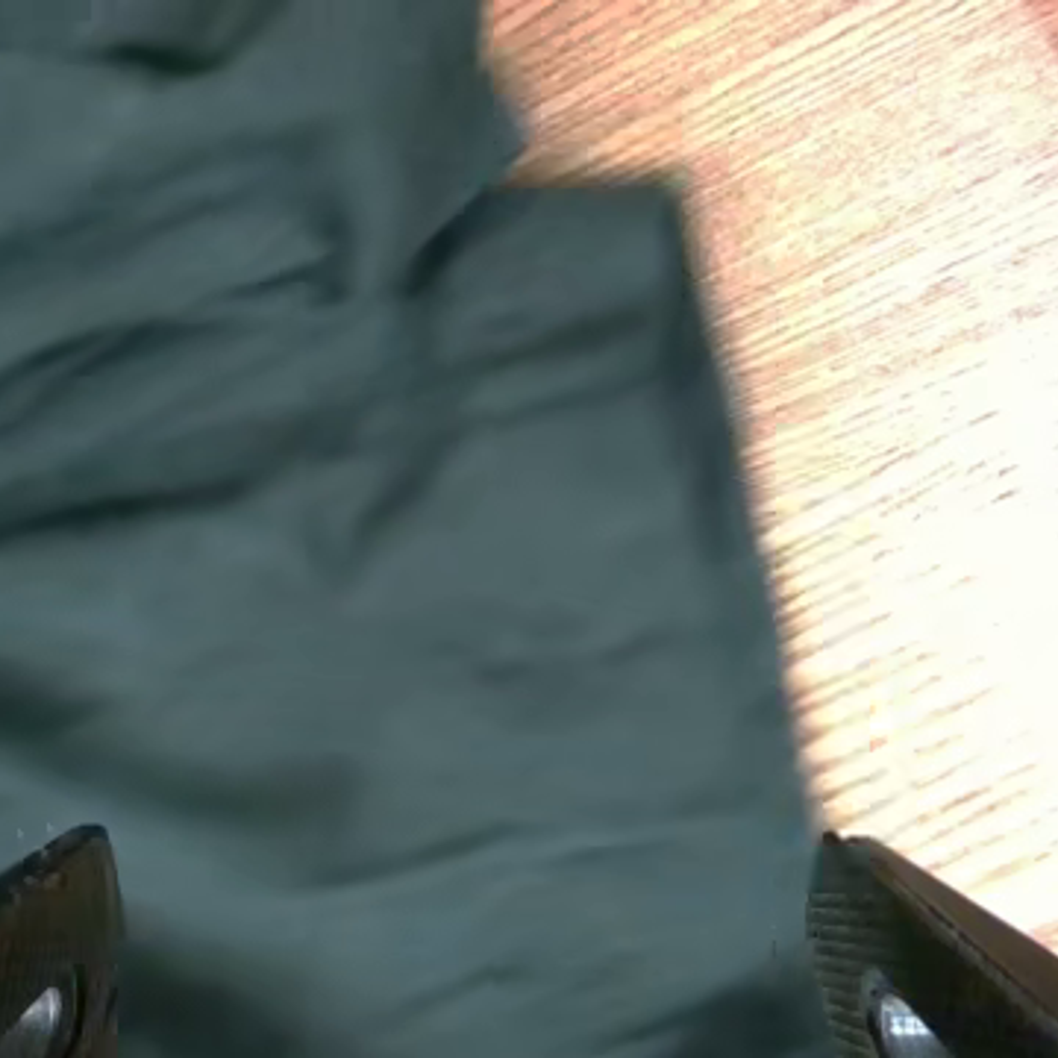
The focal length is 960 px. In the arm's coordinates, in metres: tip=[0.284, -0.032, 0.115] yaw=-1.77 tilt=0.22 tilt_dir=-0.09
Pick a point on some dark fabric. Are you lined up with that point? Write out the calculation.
Dark fabric: pixel (151, 489)
Where the gripper would land: (501, 565)
Offset right in the image ≈ -0.081 m
Offset up in the image ≈ 0.017 m
Image right, in the arm's axes = (cos(yaw), sin(yaw)) = (cos(-1.77), sin(-1.77)) = (-0.198, -0.980)
Image up, in the arm's axes = (-sin(yaw), cos(yaw)) = (0.980, -0.198)
Move = offset right × image right + offset up × image up = -0.081 × (-0.198, -0.980) + 0.017 × (0.980, -0.198) = (0.033, 0.076) m
New position = tip + move = (0.284, -0.032) + (0.033, 0.076) = (0.317, 0.044) m
Distance to move = √(0.033² + 0.076²) = 0.083 m
Lined up (within 0.02 m)? 0.083 ≥ 0.02, so no
